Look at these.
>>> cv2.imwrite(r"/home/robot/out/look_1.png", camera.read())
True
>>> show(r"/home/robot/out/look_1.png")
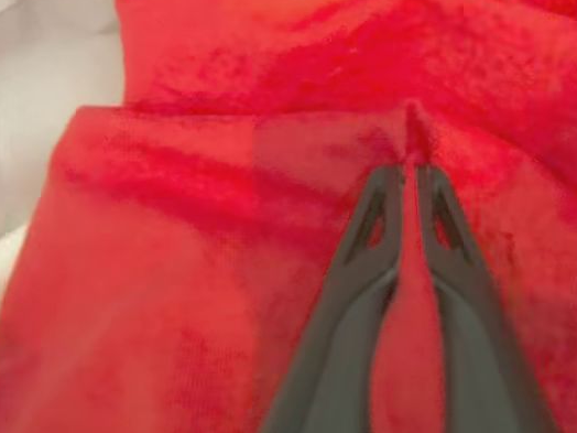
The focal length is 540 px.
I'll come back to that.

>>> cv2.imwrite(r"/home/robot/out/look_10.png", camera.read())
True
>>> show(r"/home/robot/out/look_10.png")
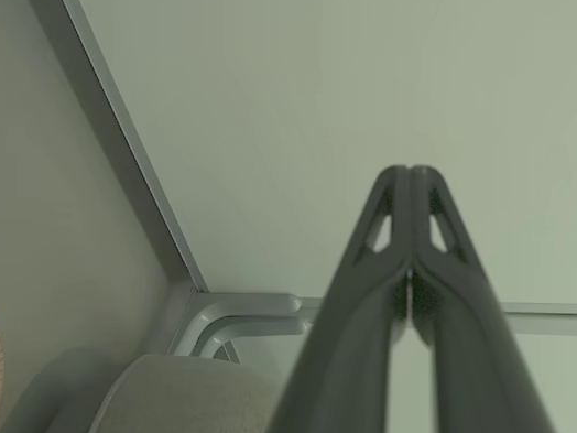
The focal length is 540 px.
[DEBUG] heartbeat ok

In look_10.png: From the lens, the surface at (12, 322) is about 0.668 m away.
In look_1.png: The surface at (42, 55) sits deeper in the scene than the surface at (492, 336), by 0.069 m.
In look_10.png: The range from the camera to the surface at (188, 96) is 0.673 m.
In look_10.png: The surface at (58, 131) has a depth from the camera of 0.721 m.
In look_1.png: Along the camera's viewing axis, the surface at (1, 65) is 0.134 m out.
